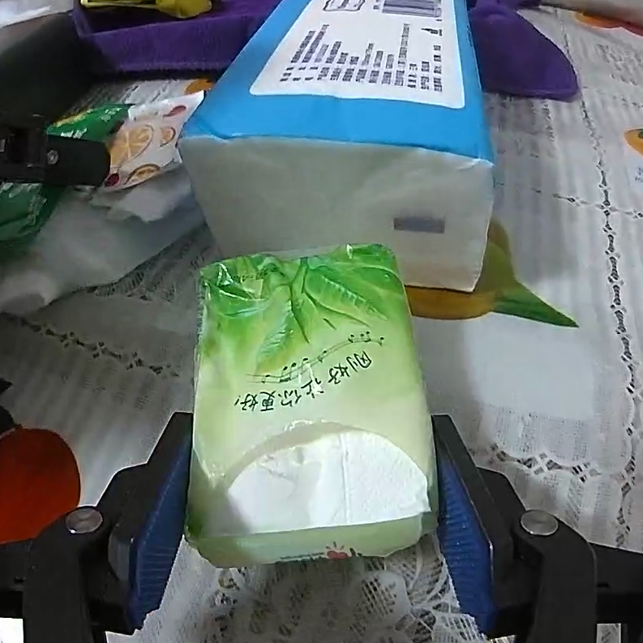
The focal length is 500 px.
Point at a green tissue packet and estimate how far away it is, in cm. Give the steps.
Location: (311, 421)
Edge pixels: (194, 412), (425, 396)
Size in the image = sqrt((425 - 194)**2 + (412 - 396)**2) = 232 px
True size ~ 5.0 cm
Depth = focal length * true size / size in the image = 500 * 5.0 / 232 = 10.8 cm
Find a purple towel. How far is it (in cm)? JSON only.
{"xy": [136, 40], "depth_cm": 26.7}
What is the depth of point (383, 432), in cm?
9.7
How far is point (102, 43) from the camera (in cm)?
27.2
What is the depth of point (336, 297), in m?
0.120
